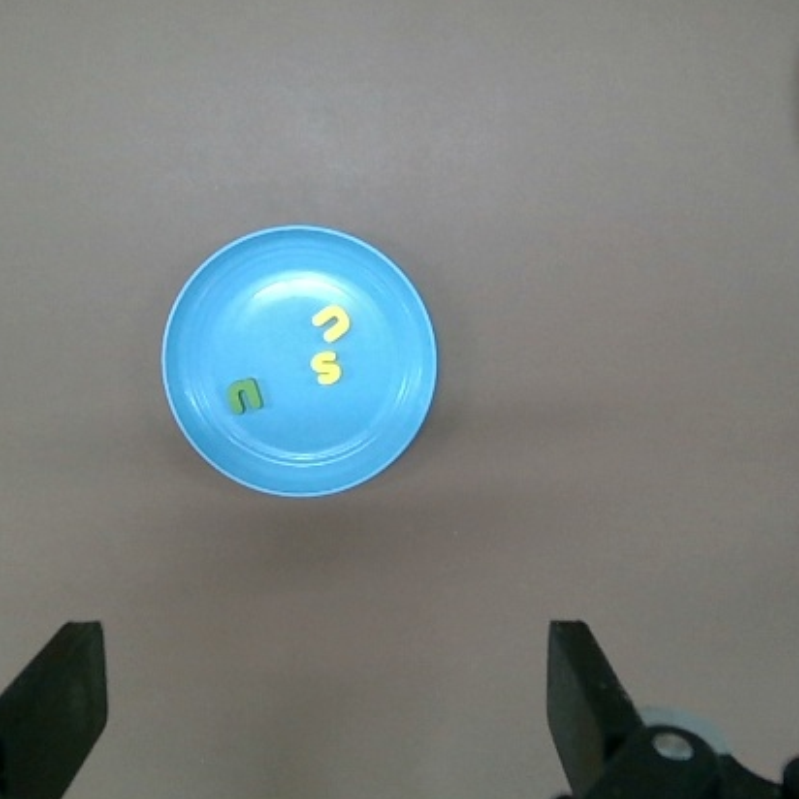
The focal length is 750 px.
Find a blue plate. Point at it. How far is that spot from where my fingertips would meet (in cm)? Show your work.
Where the fingertips would meet: at (329, 637), depth: about 16.4 cm
Blue plate: at (276, 297), depth: about 55.6 cm
Ahead = object depth - fingertip depth = 55.6 - 16.4 = 39.2 cm
Right of the fingertips: about -6.4 cm
Down from the fingertips: about -10.4 cm
Distance = sqrt(ahead^2 + right^2 + down^2) = sqrt(39.2^2 + (-6.4)^2 + (-10.4)^2) = 41.1 cm
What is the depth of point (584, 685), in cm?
12.3
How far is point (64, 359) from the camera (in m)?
0.561
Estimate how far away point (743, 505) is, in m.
0.591
